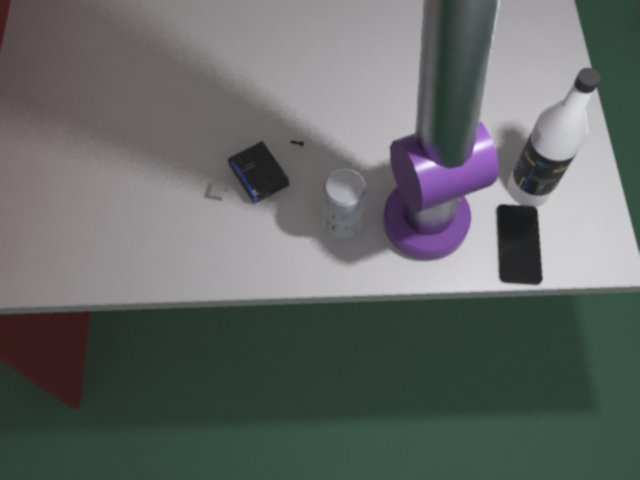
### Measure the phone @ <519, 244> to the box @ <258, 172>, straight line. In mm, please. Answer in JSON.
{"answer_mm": 454}

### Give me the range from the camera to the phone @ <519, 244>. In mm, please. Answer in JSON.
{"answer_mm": 1159}

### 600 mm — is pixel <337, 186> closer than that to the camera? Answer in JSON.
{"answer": false}

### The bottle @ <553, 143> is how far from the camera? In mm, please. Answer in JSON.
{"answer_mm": 1032}

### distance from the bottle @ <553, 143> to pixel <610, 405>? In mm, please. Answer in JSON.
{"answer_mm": 967}

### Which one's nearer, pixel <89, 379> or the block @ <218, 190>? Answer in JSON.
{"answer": "block @ <218, 190>"}

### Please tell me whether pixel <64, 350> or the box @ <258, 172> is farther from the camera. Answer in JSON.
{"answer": "pixel <64, 350>"}

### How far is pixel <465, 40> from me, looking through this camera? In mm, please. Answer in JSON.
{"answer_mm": 784}

